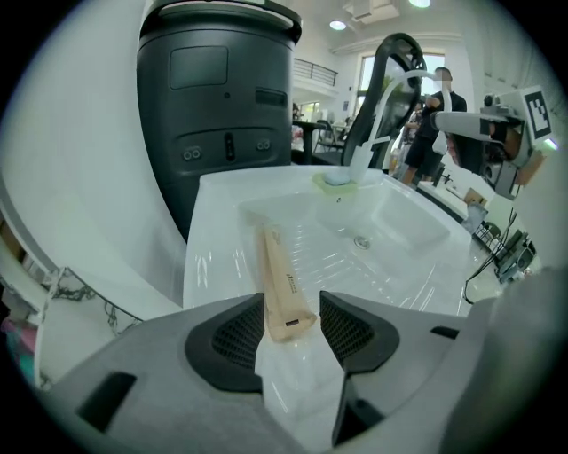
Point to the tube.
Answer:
[280, 278]

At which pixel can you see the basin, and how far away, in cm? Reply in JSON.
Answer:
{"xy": [390, 221], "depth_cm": 46.7}

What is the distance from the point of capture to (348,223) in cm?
45.6

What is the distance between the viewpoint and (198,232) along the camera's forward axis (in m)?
0.167

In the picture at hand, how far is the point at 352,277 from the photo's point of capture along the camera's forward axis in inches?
12.84

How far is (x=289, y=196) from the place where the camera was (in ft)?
1.053

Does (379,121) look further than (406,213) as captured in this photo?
No

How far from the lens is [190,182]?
0.358m

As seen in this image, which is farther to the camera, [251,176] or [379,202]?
[379,202]

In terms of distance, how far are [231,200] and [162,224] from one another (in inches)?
8.80

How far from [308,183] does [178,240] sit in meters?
0.434

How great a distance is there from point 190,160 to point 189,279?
1.232ft

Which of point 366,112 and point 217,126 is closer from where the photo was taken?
point 217,126

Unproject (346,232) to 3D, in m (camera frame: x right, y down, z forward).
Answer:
(0.199, 0.017, 0.437)

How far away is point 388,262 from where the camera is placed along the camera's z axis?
374mm

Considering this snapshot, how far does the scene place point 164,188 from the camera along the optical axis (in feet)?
1.066

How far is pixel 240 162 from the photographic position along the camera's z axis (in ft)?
1.360

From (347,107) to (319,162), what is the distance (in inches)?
248.62

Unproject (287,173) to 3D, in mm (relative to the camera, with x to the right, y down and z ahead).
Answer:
(-3, -147, 346)
